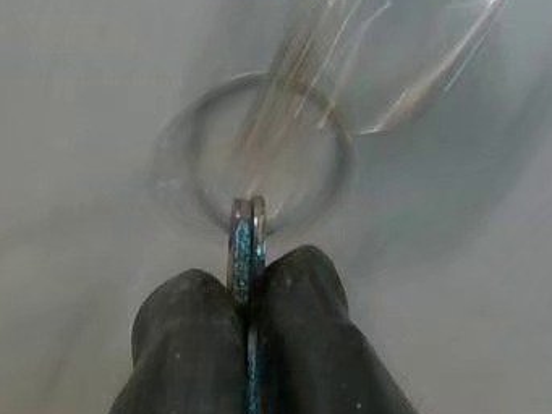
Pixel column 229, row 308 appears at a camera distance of 87 mm.
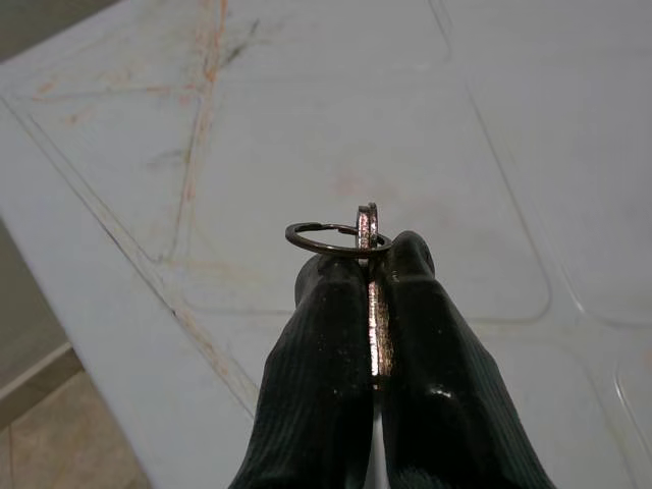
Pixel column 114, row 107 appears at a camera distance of 183 mm.
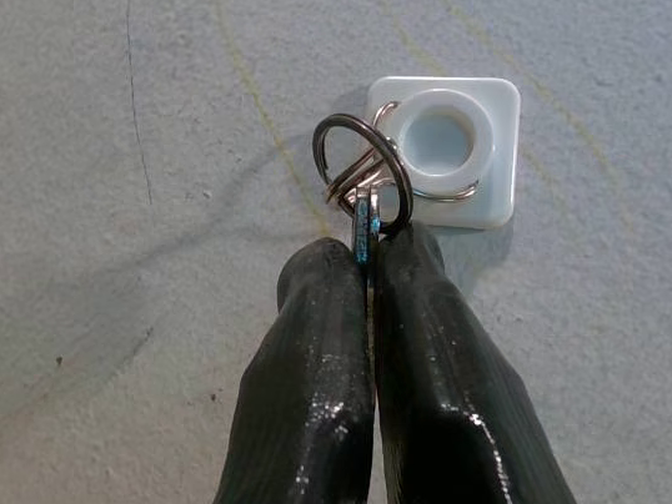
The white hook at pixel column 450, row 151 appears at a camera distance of 128 mm.
